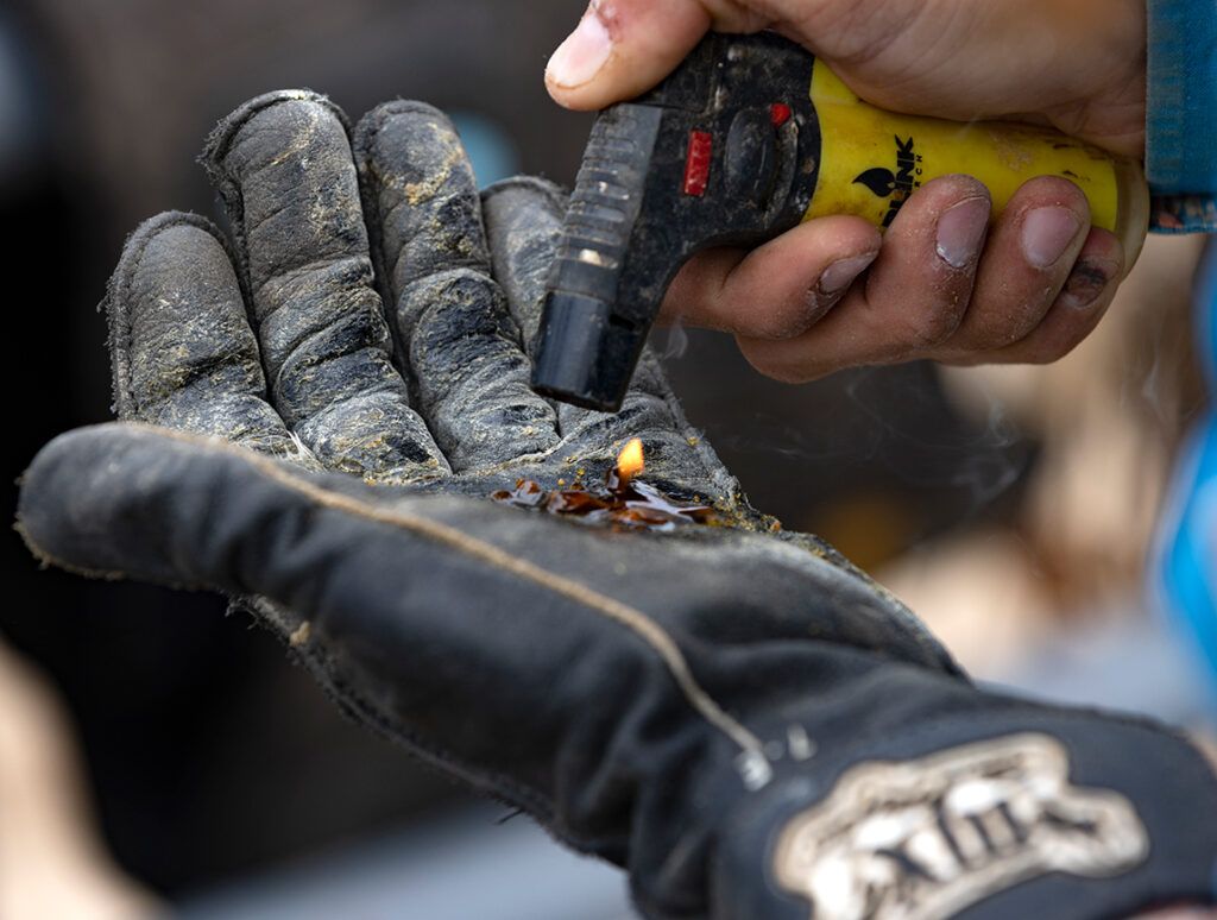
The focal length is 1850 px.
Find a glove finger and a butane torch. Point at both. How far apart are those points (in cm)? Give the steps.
Glove finger: pixel (317, 285), depth ≈ 43.2 cm
Butane torch: pixel (757, 189), depth ≈ 40.0 cm
Offset across the image ≈ 10.2 cm
Depth offset = 43.2 - 40.0 = 3.2 cm
Distance = √(offset across the image² + depth offset²) = √(10.2² + 3.2²) = 10.7 cm
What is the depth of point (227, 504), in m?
0.320
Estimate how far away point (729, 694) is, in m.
0.311
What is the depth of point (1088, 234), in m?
0.449
